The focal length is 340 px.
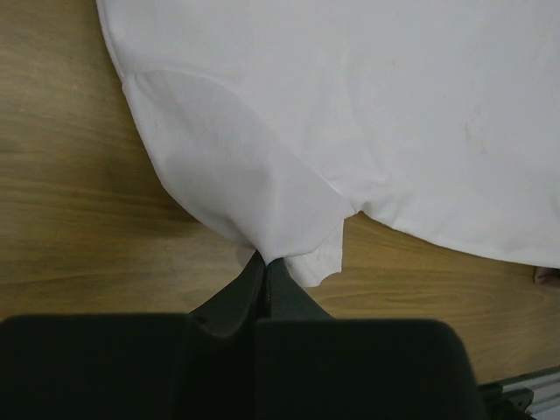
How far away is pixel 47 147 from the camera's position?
158 mm

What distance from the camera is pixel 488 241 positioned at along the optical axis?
0.37 m

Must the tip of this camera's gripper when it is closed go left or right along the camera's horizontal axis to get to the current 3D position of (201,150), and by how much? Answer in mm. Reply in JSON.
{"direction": "left", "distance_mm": 33}

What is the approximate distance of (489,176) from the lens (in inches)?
14.02

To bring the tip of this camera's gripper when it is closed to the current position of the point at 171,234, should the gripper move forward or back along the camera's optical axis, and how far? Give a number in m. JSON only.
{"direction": "forward", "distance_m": 0.046}

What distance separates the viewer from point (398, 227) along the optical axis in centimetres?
28.9

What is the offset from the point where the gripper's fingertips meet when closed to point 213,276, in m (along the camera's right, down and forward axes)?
(-0.036, 0.020, 0.064)

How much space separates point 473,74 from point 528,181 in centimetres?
16.6

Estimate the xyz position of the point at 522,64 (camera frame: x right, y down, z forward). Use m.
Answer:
(0.254, -0.158, 0.358)

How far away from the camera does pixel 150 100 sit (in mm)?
165

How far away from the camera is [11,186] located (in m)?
0.15

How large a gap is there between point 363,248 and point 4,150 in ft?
0.78

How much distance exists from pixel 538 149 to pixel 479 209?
0.13m

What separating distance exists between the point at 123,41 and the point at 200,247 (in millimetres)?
114

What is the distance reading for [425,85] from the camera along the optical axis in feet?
0.93

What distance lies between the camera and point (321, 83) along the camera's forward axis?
0.23m

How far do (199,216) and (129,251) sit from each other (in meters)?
0.05

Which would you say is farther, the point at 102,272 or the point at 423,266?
the point at 423,266

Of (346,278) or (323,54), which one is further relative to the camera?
(346,278)

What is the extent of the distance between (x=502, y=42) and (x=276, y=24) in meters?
0.26

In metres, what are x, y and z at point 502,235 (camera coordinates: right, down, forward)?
(0.248, 0.024, 0.382)

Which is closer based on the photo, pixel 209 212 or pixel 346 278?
pixel 209 212

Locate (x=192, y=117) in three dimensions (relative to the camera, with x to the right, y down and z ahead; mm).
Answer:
(-45, -48, 169)

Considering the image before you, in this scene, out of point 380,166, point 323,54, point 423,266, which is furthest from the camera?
point 423,266

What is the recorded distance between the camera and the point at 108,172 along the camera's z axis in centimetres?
17.3

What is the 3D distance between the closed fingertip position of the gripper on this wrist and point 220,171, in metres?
0.05

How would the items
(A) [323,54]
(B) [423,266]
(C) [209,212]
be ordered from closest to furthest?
(C) [209,212] < (A) [323,54] < (B) [423,266]
